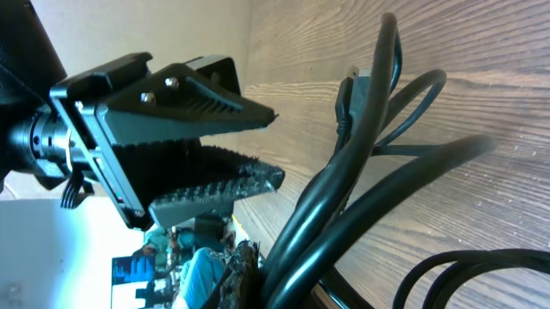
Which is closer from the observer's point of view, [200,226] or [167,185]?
[167,185]

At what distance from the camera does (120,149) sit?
147 mm

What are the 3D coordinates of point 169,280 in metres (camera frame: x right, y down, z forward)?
(-0.855, 1.024, 2.323)

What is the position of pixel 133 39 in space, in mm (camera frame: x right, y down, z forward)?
(-398, -324, 793)

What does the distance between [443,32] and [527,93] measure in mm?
108

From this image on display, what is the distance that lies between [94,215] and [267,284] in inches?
150.93

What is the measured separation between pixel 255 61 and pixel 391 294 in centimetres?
68.0

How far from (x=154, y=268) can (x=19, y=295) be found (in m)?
1.930

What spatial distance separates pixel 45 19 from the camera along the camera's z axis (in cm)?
71.6

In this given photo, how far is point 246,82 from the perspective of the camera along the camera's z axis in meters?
0.899

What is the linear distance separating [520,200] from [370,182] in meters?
0.172

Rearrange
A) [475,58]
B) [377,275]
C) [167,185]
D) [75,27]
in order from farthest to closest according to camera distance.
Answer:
[75,27] > [377,275] > [475,58] > [167,185]

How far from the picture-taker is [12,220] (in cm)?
299.9

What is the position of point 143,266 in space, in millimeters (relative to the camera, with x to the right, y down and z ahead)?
(-1180, 1008, 2551)

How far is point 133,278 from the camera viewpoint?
247.1 centimetres

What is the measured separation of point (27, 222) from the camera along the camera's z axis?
9.981ft

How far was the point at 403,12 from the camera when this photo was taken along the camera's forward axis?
0.353 m

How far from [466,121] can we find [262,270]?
11.24 inches

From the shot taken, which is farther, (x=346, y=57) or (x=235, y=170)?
(x=346, y=57)

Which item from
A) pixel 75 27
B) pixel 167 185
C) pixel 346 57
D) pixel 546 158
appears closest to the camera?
pixel 167 185

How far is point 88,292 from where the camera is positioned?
3326mm

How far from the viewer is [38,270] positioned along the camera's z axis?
3.138 metres

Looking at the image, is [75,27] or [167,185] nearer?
[167,185]
